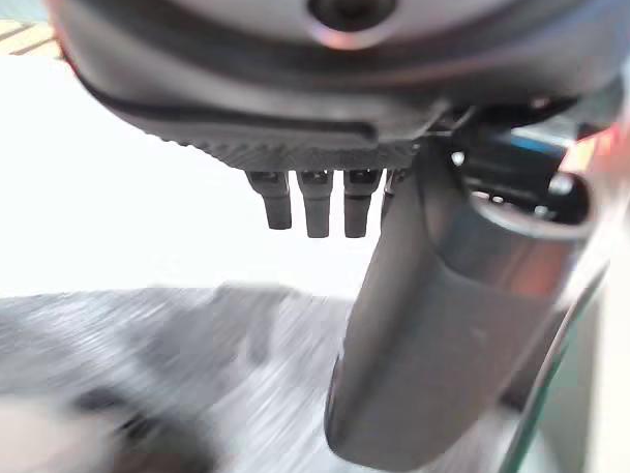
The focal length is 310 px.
### Compared with the spot at <500, 213>, is the spot at <367, 455> farther from the camera?
Yes.

### Give me the direct distance from the spot at <367, 341> to the spot at <397, 334>.
Somewhere around 1.0 cm.

### Tell me how far into the scene the spot at <546, 123> sits, measured from the camera.
5.1 cm, roughly.

